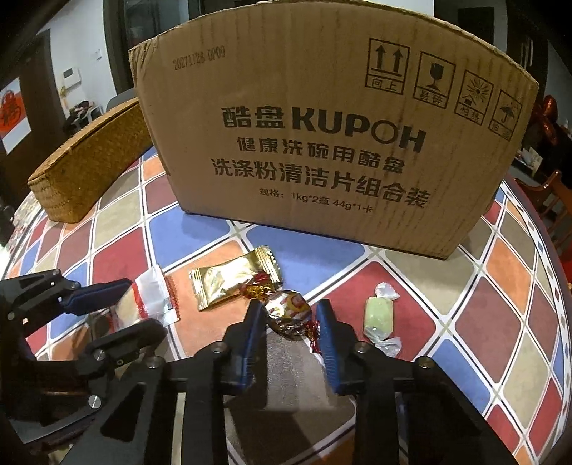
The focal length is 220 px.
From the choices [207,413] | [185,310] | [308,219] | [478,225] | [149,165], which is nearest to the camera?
[207,413]

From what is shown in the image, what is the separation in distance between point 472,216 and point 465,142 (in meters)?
0.054

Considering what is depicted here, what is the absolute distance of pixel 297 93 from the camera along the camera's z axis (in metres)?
0.082

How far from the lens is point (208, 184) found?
0.478 feet

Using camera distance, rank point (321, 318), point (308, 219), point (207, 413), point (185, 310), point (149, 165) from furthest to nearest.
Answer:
point (149, 165) > point (308, 219) > point (185, 310) > point (321, 318) > point (207, 413)

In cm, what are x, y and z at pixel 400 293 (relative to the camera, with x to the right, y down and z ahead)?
(7.5, 3.2, 13.3)

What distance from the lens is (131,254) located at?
15.8 cm

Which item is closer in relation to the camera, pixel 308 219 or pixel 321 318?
pixel 321 318

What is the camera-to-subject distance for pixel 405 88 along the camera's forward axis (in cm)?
6.5

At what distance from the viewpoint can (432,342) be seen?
10.9cm

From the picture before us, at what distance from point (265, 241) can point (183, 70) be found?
12.8cm

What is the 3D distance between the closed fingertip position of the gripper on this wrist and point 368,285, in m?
0.053

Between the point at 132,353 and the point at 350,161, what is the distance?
0.520 feet

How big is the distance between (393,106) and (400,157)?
0.089 feet

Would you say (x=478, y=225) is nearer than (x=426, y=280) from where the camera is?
No

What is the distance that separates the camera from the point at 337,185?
0.120m

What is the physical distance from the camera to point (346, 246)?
158 millimetres

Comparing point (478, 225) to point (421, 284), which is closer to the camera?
point (421, 284)

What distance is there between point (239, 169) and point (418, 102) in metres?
0.106

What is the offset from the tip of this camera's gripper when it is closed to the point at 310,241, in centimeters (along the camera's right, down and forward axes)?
(1.4, -4.0, 3.2)

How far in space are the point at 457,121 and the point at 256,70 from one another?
95 millimetres

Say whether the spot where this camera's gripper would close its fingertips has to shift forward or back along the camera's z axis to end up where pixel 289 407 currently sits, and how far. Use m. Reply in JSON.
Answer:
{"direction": "back", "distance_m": 0.036}

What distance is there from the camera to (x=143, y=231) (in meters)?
0.174

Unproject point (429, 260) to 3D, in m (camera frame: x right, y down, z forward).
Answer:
(0.109, 0.011, 0.147)

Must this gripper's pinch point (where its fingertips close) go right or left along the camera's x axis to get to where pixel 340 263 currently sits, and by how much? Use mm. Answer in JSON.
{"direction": "right", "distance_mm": 34}

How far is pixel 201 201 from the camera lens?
0.536ft

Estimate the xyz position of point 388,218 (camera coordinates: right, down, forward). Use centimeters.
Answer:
(6.2, -1.8, 12.9)
